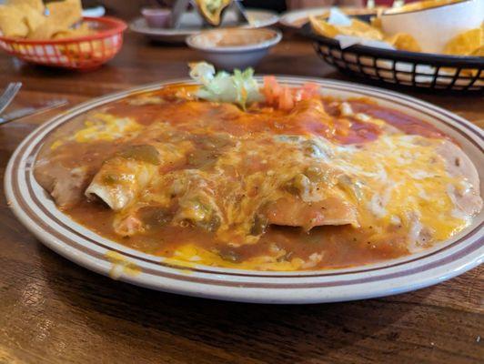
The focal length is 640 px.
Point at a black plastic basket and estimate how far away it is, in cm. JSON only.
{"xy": [401, 65], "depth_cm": 64.9}
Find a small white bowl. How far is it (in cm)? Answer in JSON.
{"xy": [234, 45], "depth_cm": 76.4}
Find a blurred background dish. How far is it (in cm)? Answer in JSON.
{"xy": [196, 25], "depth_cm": 93.8}
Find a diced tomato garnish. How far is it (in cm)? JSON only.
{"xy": [287, 93], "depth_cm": 59.5}
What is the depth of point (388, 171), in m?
0.49
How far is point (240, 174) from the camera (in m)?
0.48
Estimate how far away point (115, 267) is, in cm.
41.8
